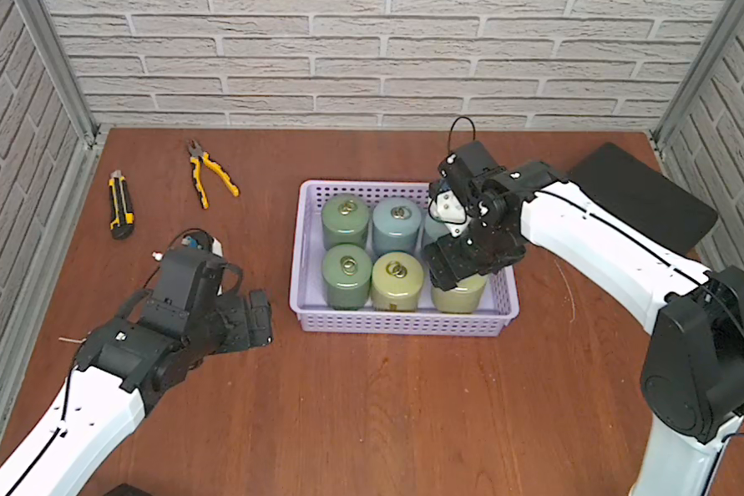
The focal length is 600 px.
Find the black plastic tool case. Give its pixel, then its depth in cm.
(650, 192), 107.1 cm
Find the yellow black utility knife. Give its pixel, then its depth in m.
(122, 221), 1.068 m
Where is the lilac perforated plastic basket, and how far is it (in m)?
(361, 266), 0.929 m
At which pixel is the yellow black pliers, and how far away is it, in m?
(199, 157), 1.163 m
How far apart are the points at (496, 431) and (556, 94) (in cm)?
66.3
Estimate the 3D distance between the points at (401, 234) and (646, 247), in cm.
47.2
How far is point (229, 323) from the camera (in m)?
0.71
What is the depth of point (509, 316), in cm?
89.1
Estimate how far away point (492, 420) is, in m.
0.87
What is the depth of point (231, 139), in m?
1.22
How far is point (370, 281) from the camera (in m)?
0.93
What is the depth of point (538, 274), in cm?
102.8
